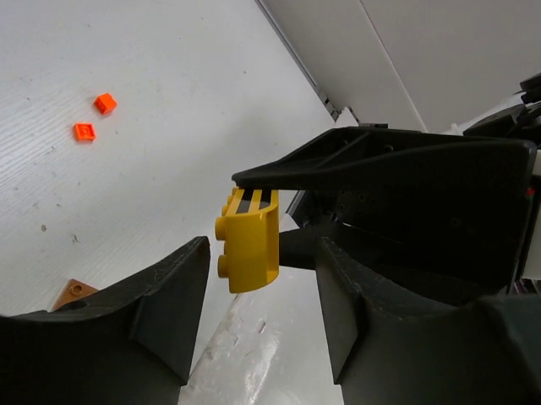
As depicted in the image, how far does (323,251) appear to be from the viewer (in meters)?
0.127

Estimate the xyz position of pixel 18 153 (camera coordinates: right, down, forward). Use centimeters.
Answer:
(-22.9, -4.8, 29.4)

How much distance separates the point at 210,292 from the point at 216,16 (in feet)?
1.468

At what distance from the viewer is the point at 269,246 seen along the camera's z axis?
0.133 meters

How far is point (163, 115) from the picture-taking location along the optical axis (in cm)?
41.8

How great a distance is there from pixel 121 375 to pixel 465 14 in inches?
30.21

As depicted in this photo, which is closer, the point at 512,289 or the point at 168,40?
the point at 512,289

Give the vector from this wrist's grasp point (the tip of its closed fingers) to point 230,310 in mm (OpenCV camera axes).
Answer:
(-47, 112, 259)

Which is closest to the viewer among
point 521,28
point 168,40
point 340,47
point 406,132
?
point 406,132

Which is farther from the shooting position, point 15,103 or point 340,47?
point 340,47

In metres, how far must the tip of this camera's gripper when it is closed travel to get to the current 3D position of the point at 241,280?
0.027

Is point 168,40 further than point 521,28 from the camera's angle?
No

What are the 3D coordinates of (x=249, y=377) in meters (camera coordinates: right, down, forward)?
(-0.028, 0.208, 0.400)

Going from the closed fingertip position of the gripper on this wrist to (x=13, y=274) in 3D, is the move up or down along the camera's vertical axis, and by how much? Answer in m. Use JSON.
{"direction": "down", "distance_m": 0.039}

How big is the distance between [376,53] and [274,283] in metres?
0.538

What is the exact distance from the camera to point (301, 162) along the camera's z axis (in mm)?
172

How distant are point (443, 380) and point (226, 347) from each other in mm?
381

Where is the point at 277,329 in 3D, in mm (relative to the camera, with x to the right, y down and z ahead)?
(6, 168, 452)

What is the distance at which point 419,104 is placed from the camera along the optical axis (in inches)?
29.01

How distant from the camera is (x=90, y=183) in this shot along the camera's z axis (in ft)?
1.090

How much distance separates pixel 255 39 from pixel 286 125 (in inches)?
6.79

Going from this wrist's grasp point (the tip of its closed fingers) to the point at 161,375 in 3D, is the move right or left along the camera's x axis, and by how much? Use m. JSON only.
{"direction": "left", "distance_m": 0.025}

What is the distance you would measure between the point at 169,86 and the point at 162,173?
5.03 inches

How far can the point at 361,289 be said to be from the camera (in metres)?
0.084

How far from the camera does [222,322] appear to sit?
396 mm

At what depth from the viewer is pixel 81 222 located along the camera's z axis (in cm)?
31.6

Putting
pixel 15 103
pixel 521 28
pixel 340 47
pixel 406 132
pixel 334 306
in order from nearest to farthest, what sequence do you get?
pixel 334 306, pixel 406 132, pixel 15 103, pixel 521 28, pixel 340 47
